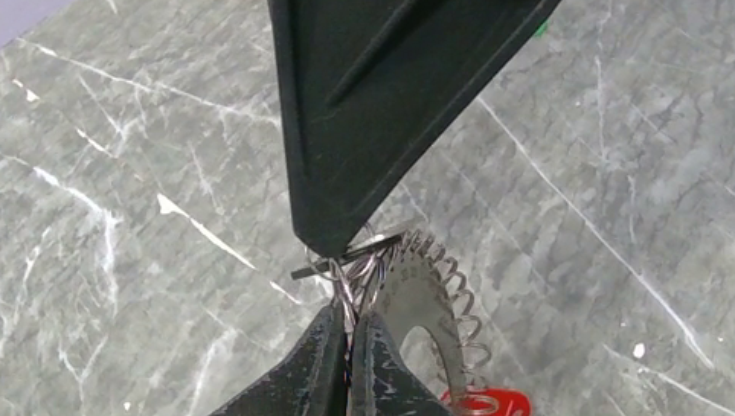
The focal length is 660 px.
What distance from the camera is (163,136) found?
47.6cm

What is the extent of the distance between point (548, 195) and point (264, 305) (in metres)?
0.173

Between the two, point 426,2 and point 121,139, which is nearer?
point 426,2

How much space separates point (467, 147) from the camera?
0.413m

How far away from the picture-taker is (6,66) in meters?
0.572

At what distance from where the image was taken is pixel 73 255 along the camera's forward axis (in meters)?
0.422

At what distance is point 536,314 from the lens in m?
0.333

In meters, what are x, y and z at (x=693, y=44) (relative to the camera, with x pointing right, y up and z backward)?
(0.213, 0.106, -0.430)

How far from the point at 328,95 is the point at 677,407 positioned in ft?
0.778

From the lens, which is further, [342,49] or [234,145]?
[234,145]

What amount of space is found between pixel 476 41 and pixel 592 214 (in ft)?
0.798

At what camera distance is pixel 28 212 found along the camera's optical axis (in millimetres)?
454

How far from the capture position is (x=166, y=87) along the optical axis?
0.510m

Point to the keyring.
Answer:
(433,300)

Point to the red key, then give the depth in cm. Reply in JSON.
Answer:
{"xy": [491, 412], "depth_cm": 29.9}

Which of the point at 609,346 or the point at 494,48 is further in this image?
the point at 609,346

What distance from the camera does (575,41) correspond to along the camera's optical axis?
1.485ft

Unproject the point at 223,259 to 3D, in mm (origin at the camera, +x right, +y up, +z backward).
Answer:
(-86, -31, -395)

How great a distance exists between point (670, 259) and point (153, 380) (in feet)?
0.924
